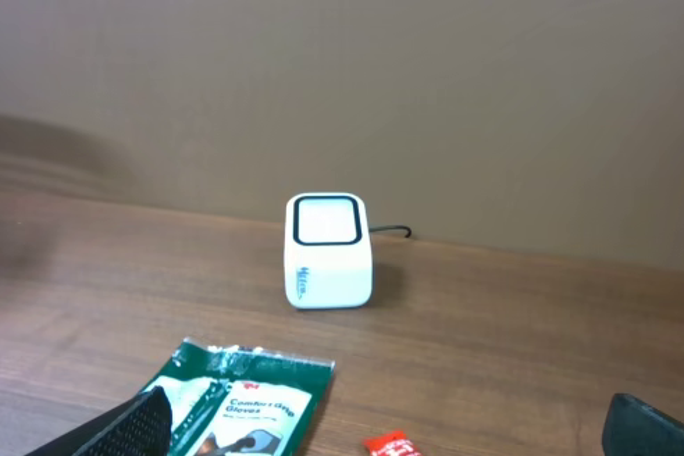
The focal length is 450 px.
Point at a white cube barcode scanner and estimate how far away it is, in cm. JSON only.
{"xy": [328, 262], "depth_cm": 44.9}
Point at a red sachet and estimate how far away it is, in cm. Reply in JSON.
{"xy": [384, 445], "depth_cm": 30.8}
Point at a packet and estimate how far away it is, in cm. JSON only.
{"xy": [245, 391], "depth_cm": 33.6}
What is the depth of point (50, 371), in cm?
36.8
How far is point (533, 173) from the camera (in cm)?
57.1
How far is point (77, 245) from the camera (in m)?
0.580
